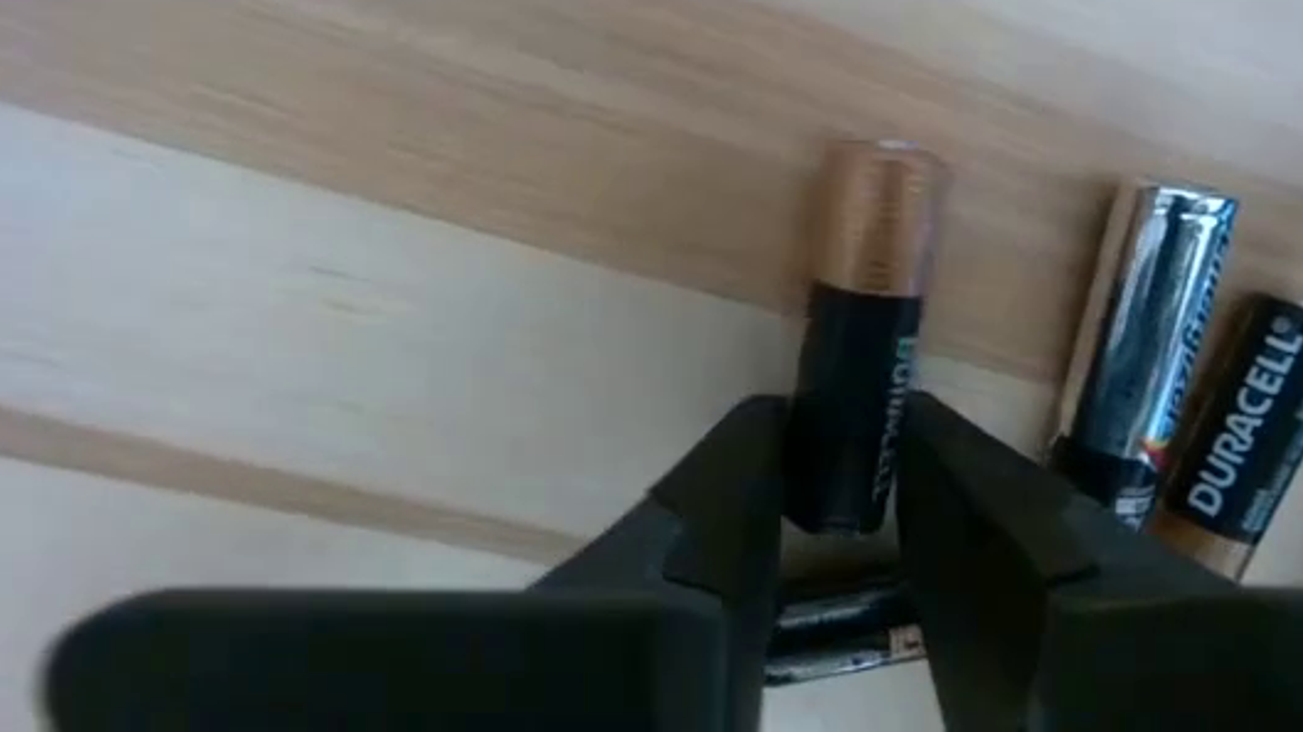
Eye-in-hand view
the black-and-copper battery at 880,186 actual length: 4.6 cm
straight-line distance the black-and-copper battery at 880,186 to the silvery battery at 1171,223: 3.4 cm
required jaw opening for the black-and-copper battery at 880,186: 1.3 cm
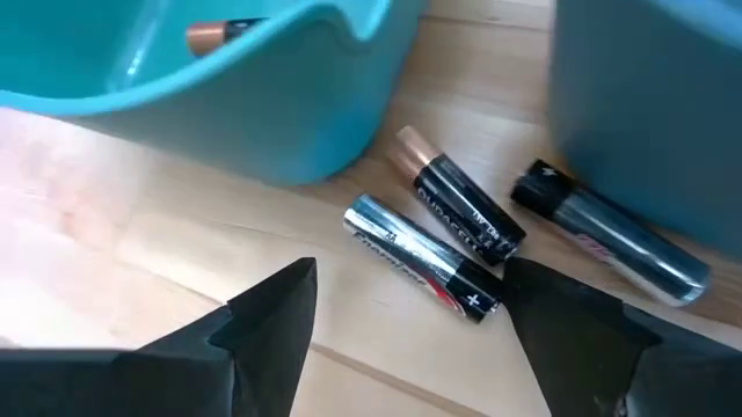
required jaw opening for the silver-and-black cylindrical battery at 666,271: 1.2 cm
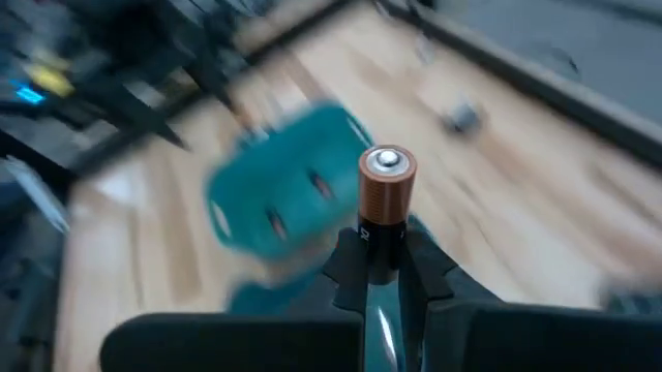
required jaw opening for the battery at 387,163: 1.3 cm
